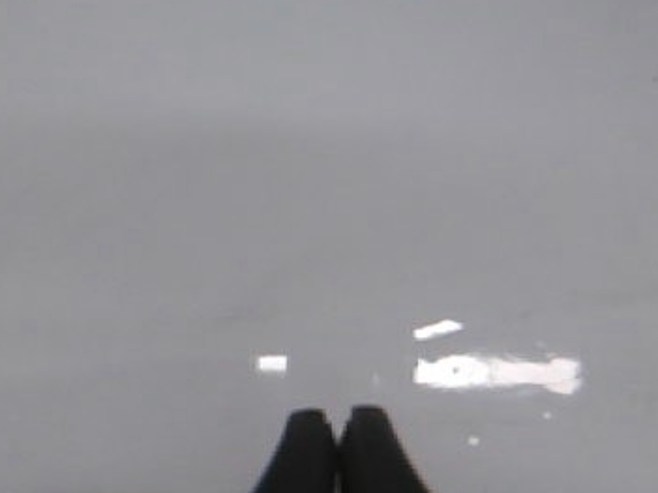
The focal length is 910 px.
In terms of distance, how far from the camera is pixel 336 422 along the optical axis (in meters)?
0.168

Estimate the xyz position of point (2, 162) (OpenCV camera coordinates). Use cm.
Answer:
(-6.0, -1.5, 16.9)

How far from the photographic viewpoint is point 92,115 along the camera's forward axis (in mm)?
169

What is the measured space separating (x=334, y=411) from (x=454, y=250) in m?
0.037

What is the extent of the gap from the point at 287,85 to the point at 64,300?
0.188 ft

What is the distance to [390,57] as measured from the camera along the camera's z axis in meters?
0.169

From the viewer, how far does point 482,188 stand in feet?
0.562

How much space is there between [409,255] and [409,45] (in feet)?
0.128

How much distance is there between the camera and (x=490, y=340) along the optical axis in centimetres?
17.3

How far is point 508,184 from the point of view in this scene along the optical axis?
0.561ft

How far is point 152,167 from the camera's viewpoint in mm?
170

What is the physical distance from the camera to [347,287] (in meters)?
0.172

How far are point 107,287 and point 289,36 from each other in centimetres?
5.7

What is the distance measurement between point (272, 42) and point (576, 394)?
0.087 meters

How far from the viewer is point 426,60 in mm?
169

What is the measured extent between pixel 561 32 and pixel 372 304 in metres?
0.061

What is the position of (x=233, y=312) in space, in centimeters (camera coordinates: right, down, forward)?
(-1.8, 1.2, 17.2)

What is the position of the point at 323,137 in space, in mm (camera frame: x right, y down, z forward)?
(-1, -20, 170)
